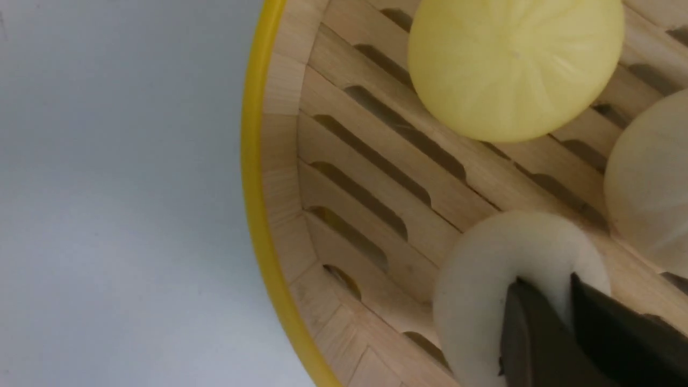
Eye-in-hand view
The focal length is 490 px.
What's the depth of the spot at <572, 169> in this frame?
approx. 15.4 cm
Between the spot at <613, 264> and the spot at <174, 92>, which is at greater depth?
the spot at <174, 92>
Which object, the spot at <586, 165> or the spot at <140, 332>, has more distance to the camera?
the spot at <140, 332>
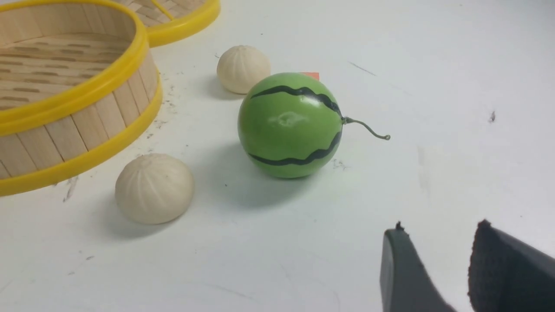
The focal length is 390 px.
What's the depth of the spot at <429, 121> in this frame?
approx. 35.0 cm
Between the spot at <189, 270> and the spot at <220, 39>, which is at greater depth?
the spot at <220, 39>
Which object, the spot at <413, 123> or the spot at <78, 268>, has more distance to the camera?
the spot at <413, 123>
